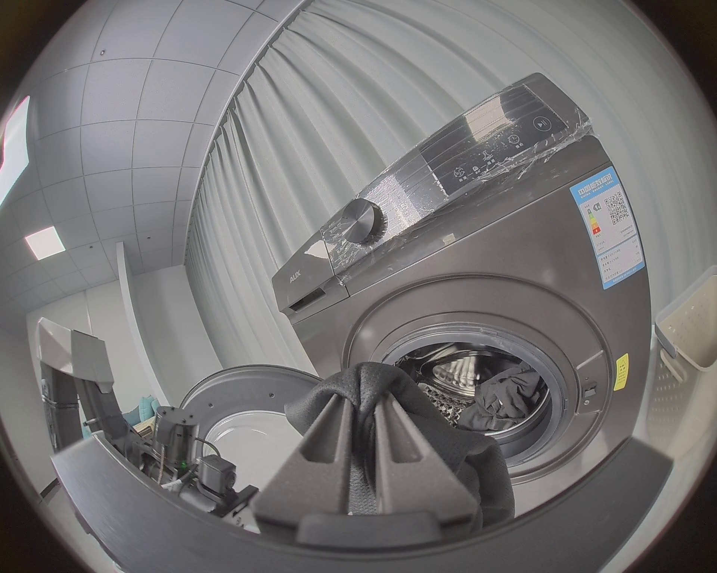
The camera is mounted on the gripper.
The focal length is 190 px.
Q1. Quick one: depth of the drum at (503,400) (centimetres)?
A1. 32.4 centimetres.

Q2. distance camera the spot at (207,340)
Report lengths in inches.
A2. 119.1 inches.

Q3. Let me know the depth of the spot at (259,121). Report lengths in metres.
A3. 1.063 metres.

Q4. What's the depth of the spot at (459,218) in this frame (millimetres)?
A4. 190 millimetres.

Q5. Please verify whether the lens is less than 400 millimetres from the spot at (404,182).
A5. Yes.

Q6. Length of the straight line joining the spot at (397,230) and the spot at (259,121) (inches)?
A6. 63.9 inches.

